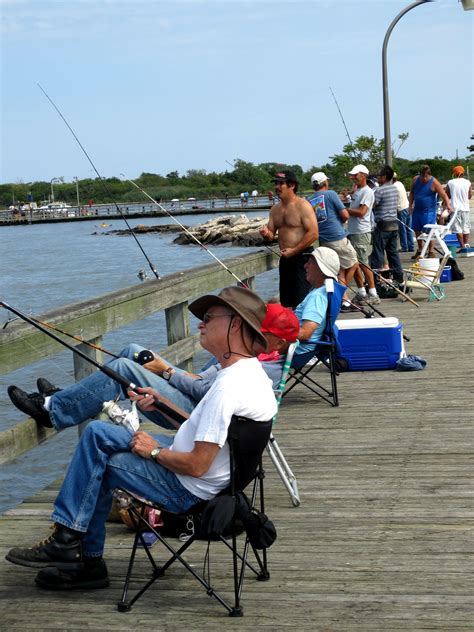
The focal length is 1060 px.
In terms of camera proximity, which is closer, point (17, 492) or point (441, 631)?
point (441, 631)

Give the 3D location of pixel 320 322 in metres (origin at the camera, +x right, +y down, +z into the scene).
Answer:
(0.53, 0.04, 6.75)

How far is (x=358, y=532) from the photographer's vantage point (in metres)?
4.50

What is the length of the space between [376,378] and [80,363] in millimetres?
2867

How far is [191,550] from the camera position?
4.39 metres

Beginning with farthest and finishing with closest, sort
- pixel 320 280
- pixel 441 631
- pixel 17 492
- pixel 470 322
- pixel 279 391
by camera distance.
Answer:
pixel 470 322
pixel 17 492
pixel 320 280
pixel 279 391
pixel 441 631

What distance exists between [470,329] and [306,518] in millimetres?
5820

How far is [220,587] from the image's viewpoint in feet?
13.0

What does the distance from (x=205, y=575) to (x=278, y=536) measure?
52 cm

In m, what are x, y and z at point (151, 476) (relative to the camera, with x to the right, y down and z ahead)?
(-0.30, 0.57, 3.77)

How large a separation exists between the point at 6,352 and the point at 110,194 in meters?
3.53

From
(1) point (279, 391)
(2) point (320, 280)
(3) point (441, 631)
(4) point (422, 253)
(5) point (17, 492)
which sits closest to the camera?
(3) point (441, 631)

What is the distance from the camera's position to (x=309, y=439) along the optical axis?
20.4 feet

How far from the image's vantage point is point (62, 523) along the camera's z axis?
3.83 m

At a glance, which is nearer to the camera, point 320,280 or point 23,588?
point 23,588

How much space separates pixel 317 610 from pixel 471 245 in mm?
17890

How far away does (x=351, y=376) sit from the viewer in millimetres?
8148

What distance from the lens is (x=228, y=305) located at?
3.69m

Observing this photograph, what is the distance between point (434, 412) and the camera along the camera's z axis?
6703 mm

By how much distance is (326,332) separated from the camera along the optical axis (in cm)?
692

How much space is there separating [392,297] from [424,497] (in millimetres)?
8310

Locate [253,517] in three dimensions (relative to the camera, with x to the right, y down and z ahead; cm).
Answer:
(6, 70, 368)
